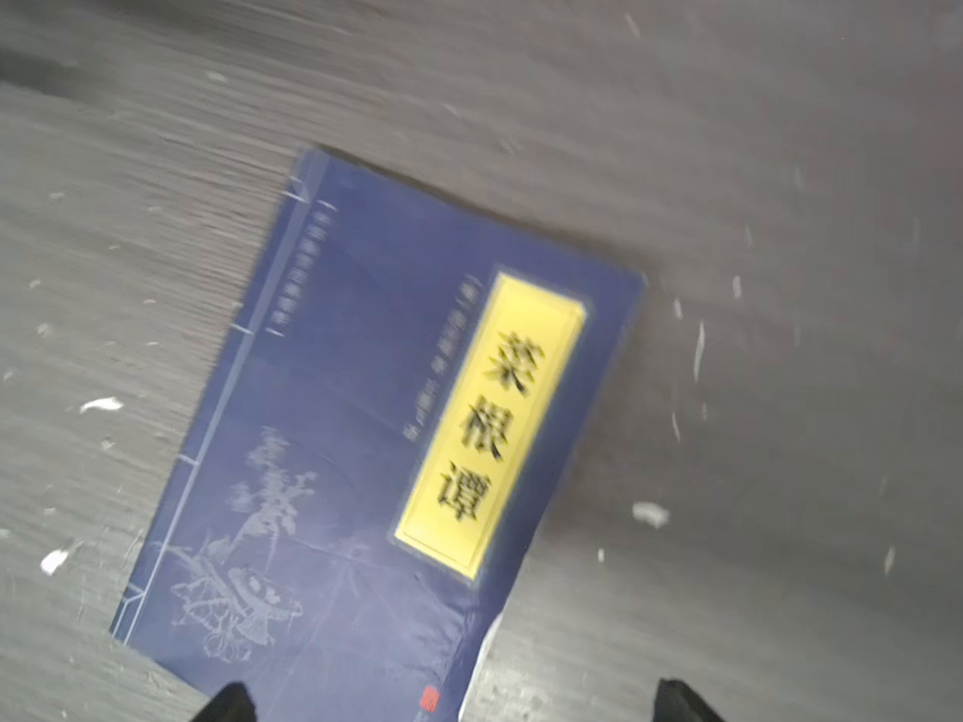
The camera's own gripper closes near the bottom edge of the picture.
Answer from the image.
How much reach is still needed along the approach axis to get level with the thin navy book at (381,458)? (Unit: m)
0.093 m

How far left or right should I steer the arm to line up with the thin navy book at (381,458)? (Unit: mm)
24 mm to the left

